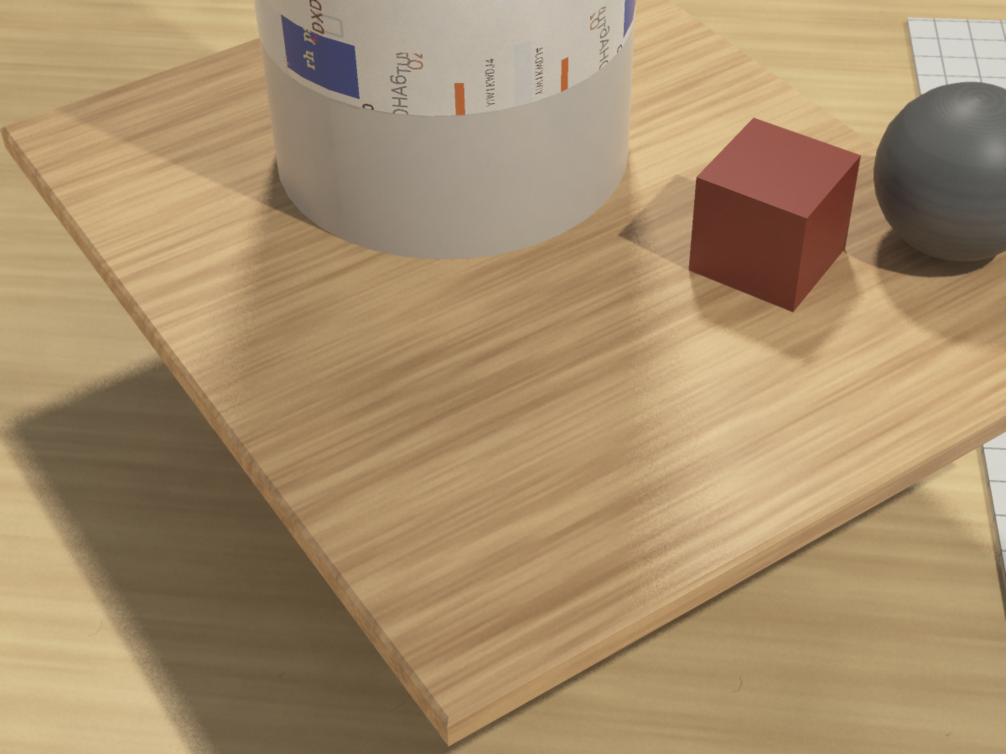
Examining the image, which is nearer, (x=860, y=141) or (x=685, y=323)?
(x=685, y=323)

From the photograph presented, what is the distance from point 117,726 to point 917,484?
0.21 m

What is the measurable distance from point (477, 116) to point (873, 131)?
0.725ft

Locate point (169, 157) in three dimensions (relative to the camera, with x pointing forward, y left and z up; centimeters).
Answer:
(40.4, 8.3, 5.5)

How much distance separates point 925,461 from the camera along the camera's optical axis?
327mm

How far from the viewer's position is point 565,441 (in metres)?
0.33

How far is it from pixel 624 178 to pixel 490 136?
5.4cm

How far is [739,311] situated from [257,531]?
13.6 cm

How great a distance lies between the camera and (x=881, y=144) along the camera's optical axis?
36.1cm

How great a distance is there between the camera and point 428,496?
32.1cm

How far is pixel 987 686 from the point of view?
1.216 ft

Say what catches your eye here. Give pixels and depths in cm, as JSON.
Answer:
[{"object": "ball", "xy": [946, 172], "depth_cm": 34.4}]

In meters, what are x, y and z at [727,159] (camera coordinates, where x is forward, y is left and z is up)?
(0.355, -0.049, 0.048)

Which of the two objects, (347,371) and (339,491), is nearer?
(339,491)

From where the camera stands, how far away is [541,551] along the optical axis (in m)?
0.31

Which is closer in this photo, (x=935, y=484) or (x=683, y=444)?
(x=683, y=444)

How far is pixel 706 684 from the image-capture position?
372 mm

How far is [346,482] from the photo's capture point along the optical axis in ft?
1.06
